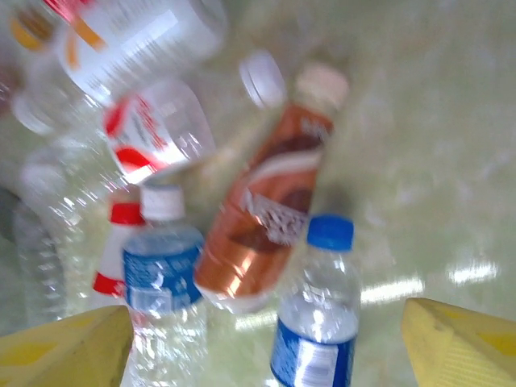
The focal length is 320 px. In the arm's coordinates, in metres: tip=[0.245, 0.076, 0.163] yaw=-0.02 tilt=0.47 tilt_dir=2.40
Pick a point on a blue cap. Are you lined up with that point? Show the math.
Blue cap: pixel (330, 231)
Where the gripper would land: (329, 226)
Gap right in the image ≈ 0.001 m
Gap up in the image ≈ -0.003 m
Image right, in the arm's axes = (cos(yaw), sin(yaw)) = (cos(-0.02), sin(-0.02)) = (1.000, -0.020)
Image up, in the arm's axes = (-sin(yaw), cos(yaw)) = (0.020, 1.000)
Move = gap right × image right + gap up × image up = 0.001 × (1.000, -0.020) + (-0.003) × (0.020, 1.000) = (0.001, -0.003) m
Goal = tip + move = (0.245, 0.076) + (0.001, -0.003) = (0.246, 0.073) m
Length of the move = √(0.001² + (-0.003)²) = 0.003 m
Lined up (within 0.02 m)? 0.003 < 0.02, so yes
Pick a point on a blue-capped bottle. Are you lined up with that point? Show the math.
Blue-capped bottle: pixel (318, 316)
Where the gripper would land: (329, 226)
Gap right in the image ≈ -0.004 m
Gap up in the image ≈ -0.055 m
Image right, in the arm's axes = (cos(yaw), sin(yaw)) = (cos(-0.02), sin(-0.02)) = (1.000, -0.020)
Image up, in the arm's axes = (-sin(yaw), cos(yaw)) = (0.020, 1.000)
Move = gap right × image right + gap up × image up = -0.004 × (1.000, -0.020) + (-0.055) × (0.020, 1.000) = (-0.005, -0.055) m
Goal = tip + move = (0.245, 0.076) + (-0.005, -0.055) = (0.240, 0.021) m
Length of the move = √((-0.005)² + (-0.055)²) = 0.055 m
Lined up (within 0.02 m)? 0.055 ≥ 0.02, so no
